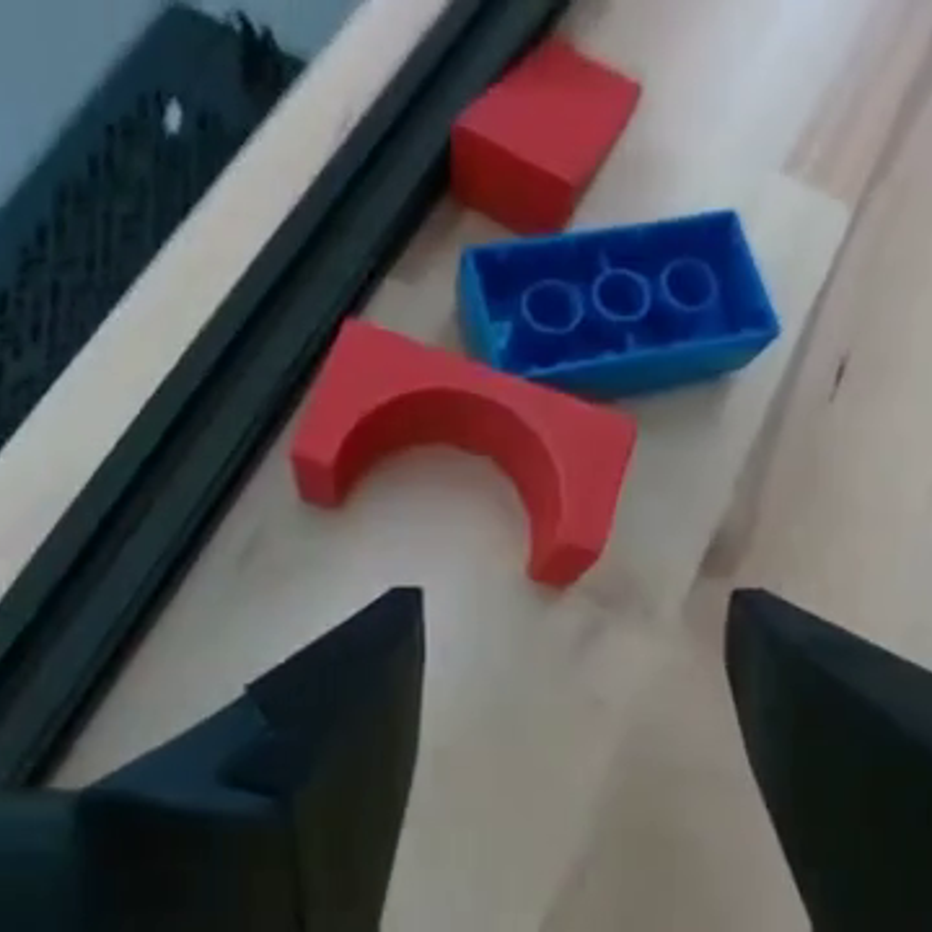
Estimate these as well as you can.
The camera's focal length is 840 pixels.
Q: Required end-effector translation to the red arch @ <482, 397> (cm)? Tell me briefly.
A: 1.4 cm left, 1.4 cm up and 5.9 cm forward, gripper frame.
